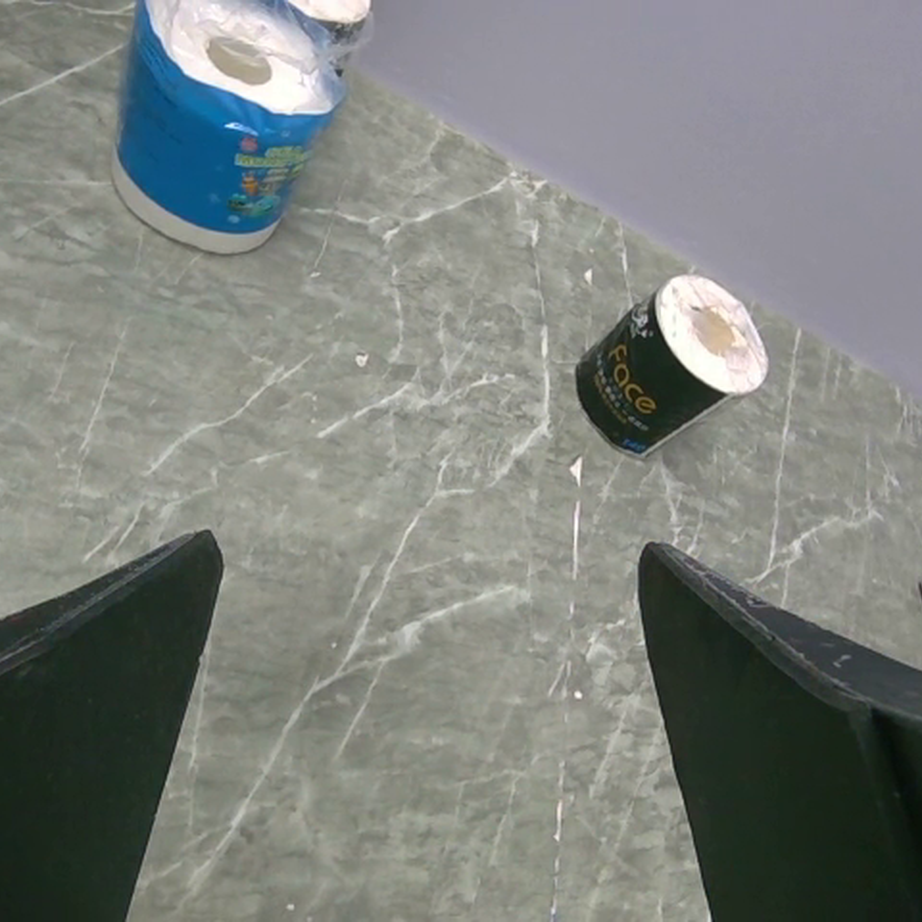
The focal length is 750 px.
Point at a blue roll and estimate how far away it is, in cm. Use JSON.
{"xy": [229, 97], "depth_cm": 38.1}
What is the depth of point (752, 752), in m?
0.091
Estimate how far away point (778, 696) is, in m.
0.084
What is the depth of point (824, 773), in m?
0.074
